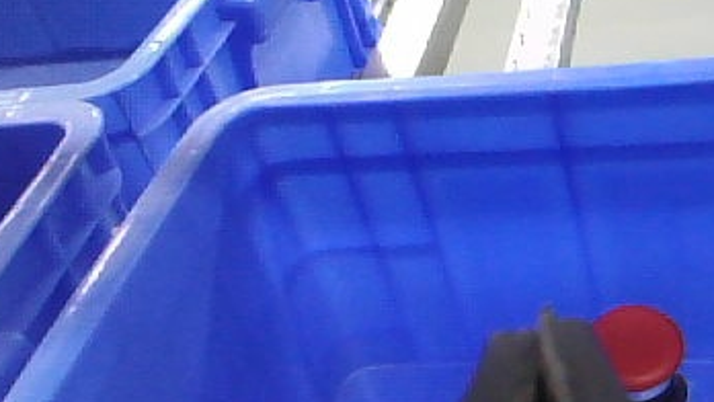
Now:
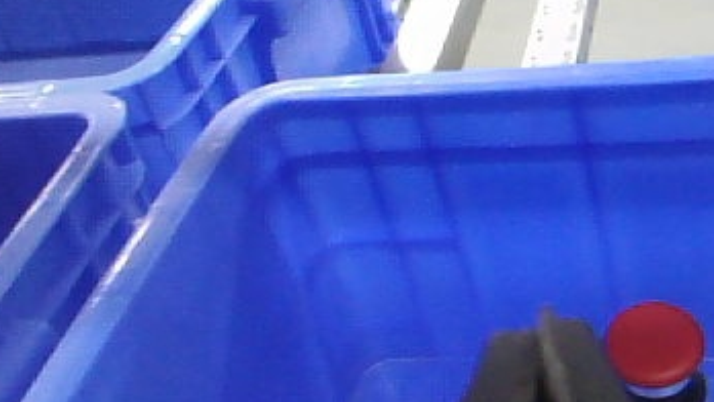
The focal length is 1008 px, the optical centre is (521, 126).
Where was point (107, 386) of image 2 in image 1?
[83, 396]
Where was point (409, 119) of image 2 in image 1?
[390, 125]
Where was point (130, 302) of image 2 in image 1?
[105, 311]
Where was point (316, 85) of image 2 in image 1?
[296, 91]
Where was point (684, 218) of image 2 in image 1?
[664, 221]
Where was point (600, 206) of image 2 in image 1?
[580, 209]
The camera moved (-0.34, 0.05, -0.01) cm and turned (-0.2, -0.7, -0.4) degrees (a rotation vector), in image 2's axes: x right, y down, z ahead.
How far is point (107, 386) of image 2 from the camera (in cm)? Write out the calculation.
Same point in image 1: (83, 396)
Lens distortion: small
Without the rotation = (83, 396) rotated by (0.2, 0.7, 0.4) degrees = (96, 388)
Shift in x = 96 - 107 = -11 px
Pixels from centre = 96 - 521 = -425 px
Depth = (focal length * move right - pixels from centre * move ahead) / shift = (1008 * (-0.34) - (-425) * (-0.01)) / (-11) = (-342.72 - 4.25) / (-11) = -346.97 / (-11) = 31.5 cm
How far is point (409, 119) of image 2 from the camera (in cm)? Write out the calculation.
Same point in image 1: (390, 125)
Lens distortion: small
Without the rotation = (390, 125) rotated by (0.2, 0.7, 0.4) degrees = (403, 121)
Shift in x = 403 - 409 = -6 px, too small to triangulate
Depth by eye ≈ 40.4 cm
